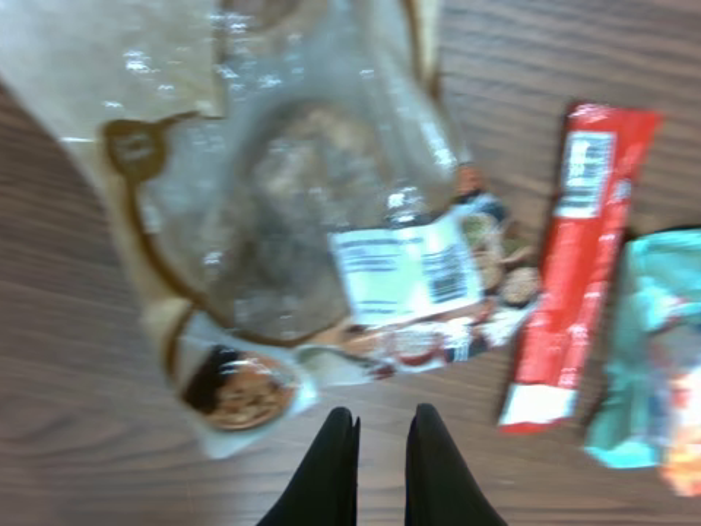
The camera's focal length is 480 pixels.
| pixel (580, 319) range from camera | 20.2 centimetres |
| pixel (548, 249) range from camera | 19.1 centimetres |
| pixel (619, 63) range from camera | 16.8 centimetres |
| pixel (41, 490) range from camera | 24.8 centimetres |
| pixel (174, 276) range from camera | 17.0 centimetres |
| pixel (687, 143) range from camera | 18.1 centimetres |
